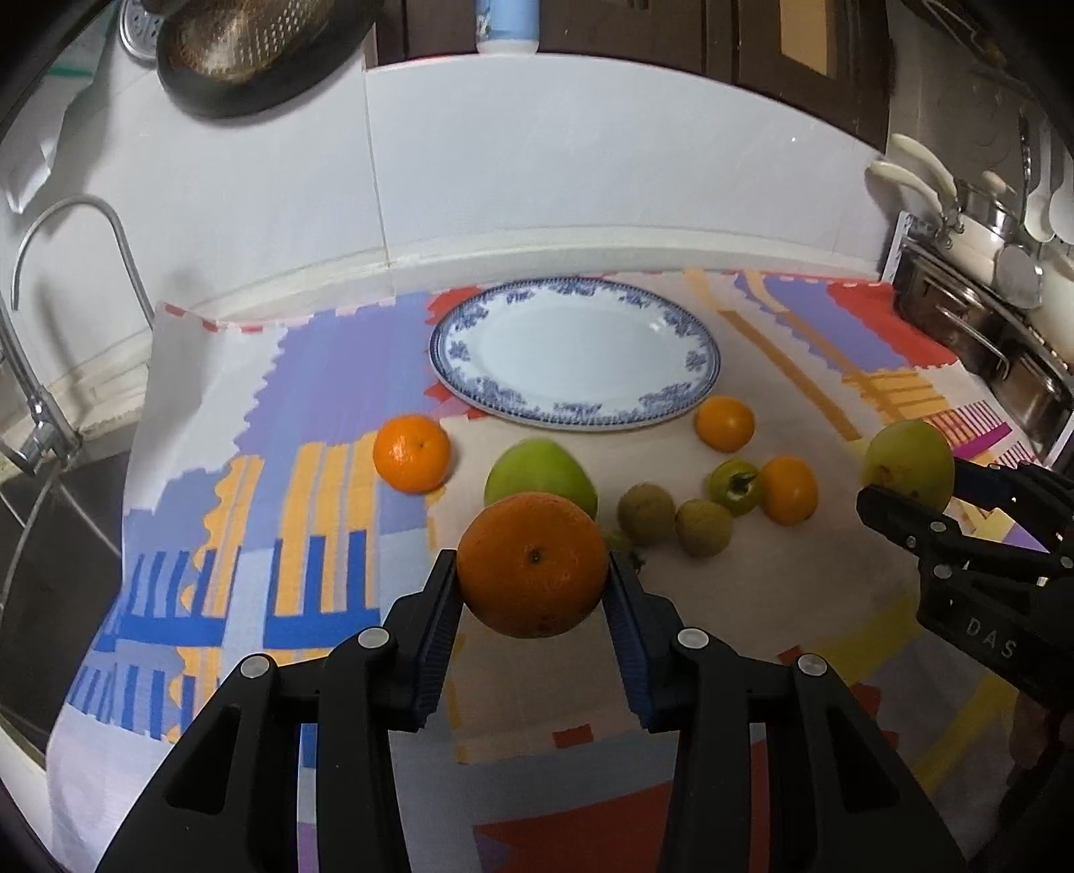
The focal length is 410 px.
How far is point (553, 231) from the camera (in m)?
0.36
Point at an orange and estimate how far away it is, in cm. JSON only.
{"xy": [531, 565], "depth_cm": 9.2}
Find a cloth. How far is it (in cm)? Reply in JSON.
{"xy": [266, 534], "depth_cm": 18.7}
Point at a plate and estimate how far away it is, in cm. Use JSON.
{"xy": [546, 352], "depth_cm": 29.6}
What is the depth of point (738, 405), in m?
0.21
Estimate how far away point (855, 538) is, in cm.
17.4
